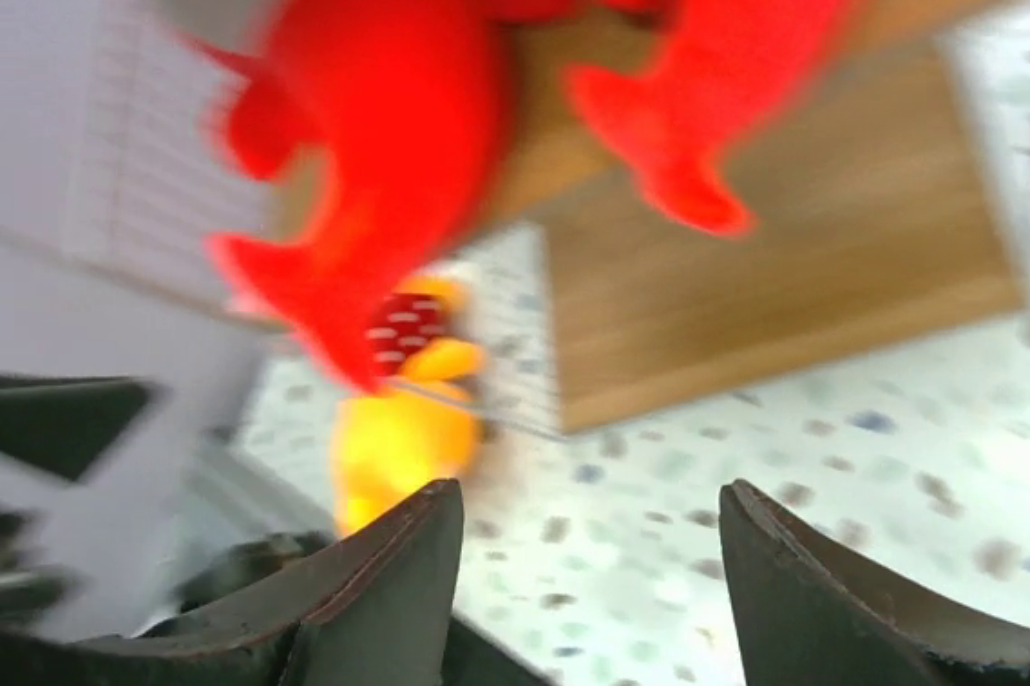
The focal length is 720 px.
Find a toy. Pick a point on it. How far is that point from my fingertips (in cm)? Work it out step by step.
Where the fingertips would meet: pixel (587, 495), depth: about 14.9 cm
Toy: pixel (381, 67), depth: about 20.6 cm
Ahead = object depth - fingertip depth = 20.6 - 14.9 = 5.7 cm
Right of the fingertips: about -6.1 cm
Down from the fingertips: about -11.8 cm
Distance = sqrt(ahead^2 + right^2 + down^2) = sqrt(5.7^2 + (-6.1)^2 + (-11.8)^2) = 14.5 cm
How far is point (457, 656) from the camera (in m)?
0.51
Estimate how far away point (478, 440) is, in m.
0.54
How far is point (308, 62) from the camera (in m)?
0.21
